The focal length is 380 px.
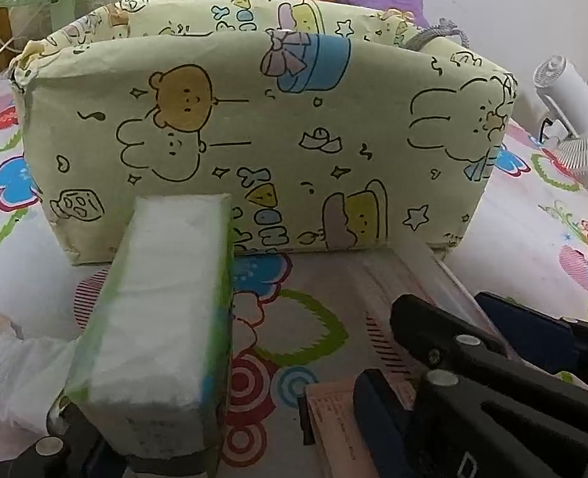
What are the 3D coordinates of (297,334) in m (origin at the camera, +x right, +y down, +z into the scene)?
(0.002, 0.037, 0.147)

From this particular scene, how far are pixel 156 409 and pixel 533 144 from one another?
0.45 m

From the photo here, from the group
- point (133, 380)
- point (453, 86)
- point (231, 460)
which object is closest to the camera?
point (133, 380)

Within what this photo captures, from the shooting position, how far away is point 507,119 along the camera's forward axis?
141 millimetres

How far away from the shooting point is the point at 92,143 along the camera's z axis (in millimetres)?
113

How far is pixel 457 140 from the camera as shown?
145 mm

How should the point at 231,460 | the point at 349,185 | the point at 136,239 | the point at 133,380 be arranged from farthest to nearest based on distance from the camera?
the point at 349,185, the point at 231,460, the point at 136,239, the point at 133,380

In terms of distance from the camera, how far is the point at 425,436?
0.06 meters

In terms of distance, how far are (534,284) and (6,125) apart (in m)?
0.43

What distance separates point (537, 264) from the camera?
0.20 metres

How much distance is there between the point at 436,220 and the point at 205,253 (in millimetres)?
128

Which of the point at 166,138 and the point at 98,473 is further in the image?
the point at 166,138

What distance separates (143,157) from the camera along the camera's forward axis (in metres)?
0.12

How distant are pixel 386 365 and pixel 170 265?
98 mm

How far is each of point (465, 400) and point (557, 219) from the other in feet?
0.84

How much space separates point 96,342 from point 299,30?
0.24 m

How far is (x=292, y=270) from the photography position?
0.562ft

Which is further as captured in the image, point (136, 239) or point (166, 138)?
point (166, 138)

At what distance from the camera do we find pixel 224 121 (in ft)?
0.40

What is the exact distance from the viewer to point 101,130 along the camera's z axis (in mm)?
112

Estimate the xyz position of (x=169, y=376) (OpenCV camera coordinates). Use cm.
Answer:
(-2.1, 2.3, 6.0)

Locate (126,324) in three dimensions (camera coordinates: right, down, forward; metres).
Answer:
(-0.032, 0.016, 0.066)

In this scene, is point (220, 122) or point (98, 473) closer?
point (98, 473)
